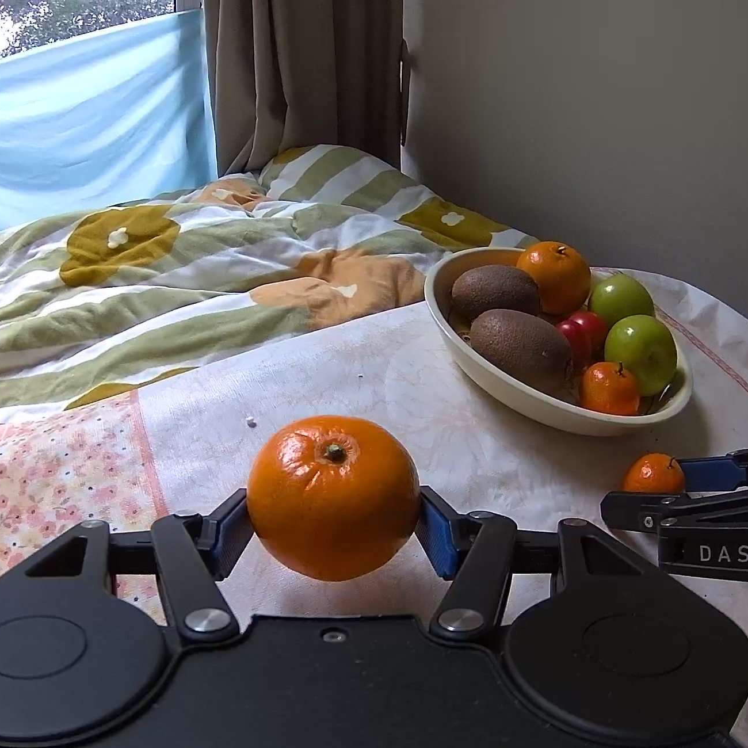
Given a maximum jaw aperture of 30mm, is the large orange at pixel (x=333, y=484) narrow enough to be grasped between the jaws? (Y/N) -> N
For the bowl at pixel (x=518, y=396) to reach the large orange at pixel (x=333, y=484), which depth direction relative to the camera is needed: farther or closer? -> closer
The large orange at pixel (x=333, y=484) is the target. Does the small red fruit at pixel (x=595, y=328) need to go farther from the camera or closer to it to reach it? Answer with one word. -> closer
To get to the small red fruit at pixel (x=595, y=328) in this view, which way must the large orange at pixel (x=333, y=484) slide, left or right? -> right
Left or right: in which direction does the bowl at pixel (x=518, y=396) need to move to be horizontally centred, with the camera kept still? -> left
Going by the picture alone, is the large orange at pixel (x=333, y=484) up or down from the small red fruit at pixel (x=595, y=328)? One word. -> down
